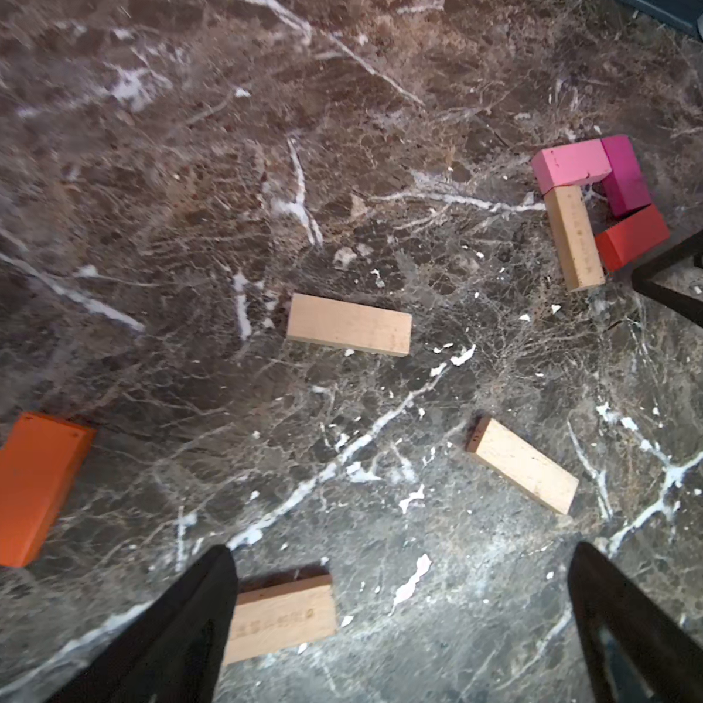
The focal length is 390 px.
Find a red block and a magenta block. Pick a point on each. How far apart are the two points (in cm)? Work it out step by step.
Red block: pixel (640, 232), depth: about 31.6 cm
Magenta block: pixel (624, 186), depth: about 32.1 cm
Gap in the image plane: about 3.8 cm
Depth gap = 32.1 - 31.6 = 0.5 cm
Total distance = sqrt(gap in the image plane^2 + depth gap^2) = sqrt(3.8^2 + 0.5^2) = 3.8 cm
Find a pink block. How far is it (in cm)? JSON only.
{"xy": [573, 164], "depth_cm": 30.9}
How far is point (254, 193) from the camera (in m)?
0.25
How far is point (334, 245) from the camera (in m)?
0.26
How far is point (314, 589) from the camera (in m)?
0.21
